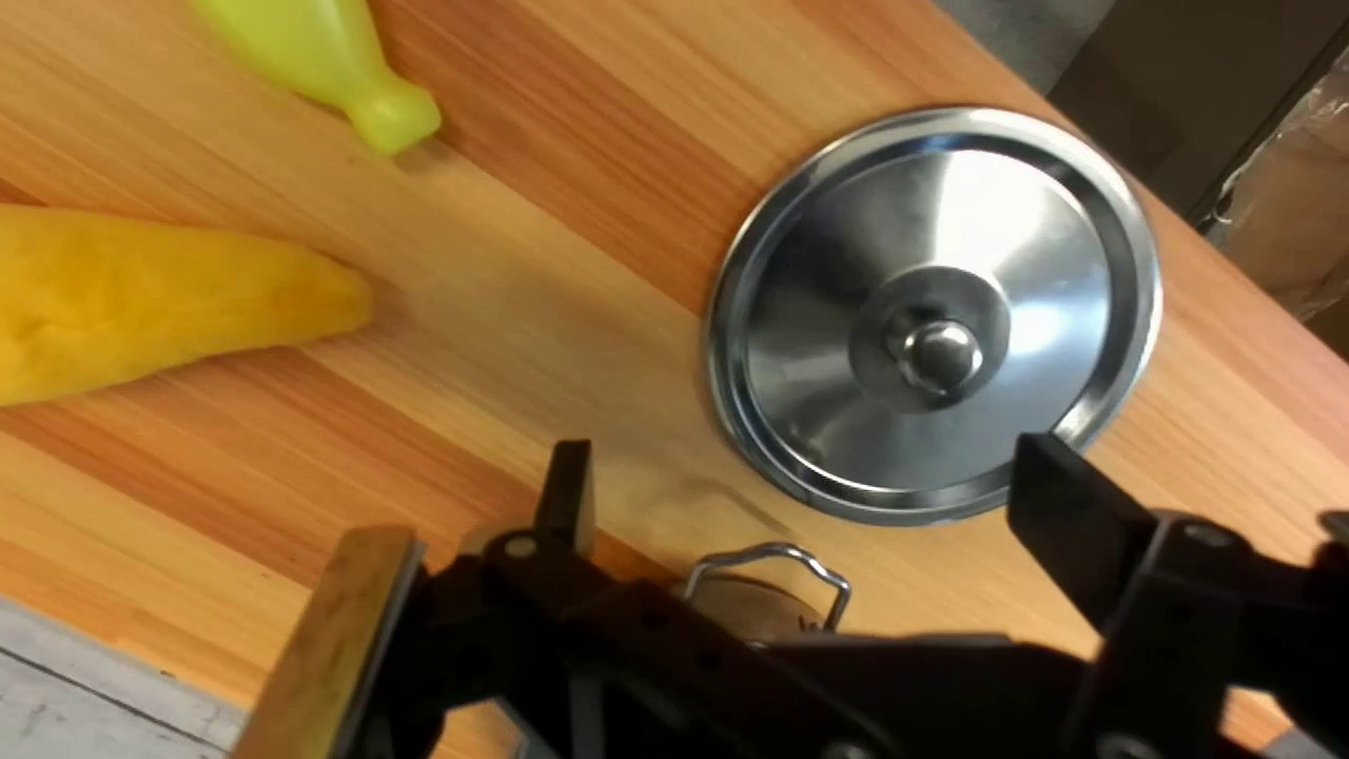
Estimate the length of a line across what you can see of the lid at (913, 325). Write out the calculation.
True size ≈ 10.2 cm
Edges: (737, 450), (1122, 178)
Apparent size = sqrt((1122 - 737)^2 + (450 - 178)^2) = 471 px
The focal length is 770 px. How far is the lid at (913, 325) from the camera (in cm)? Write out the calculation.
Depth = focal length * true size / apparent size = 770 * 10.2 / 471 = 16.7 cm
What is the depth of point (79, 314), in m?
0.146
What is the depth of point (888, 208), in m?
0.167
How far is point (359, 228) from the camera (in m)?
0.170
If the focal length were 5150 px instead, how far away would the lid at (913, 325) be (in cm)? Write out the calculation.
Depth = focal length * true size / apparent size = 5150 * 10.2 / 471 = 111.5 cm
